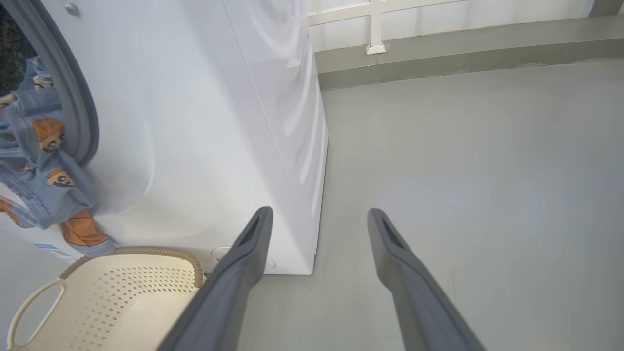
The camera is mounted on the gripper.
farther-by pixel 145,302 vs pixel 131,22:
30.4cm.
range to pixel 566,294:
29.0cm.
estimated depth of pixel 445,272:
34.8cm.
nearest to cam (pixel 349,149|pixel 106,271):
Pixel 106,271.
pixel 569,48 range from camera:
62.1cm.
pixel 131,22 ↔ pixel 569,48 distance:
98.9cm.
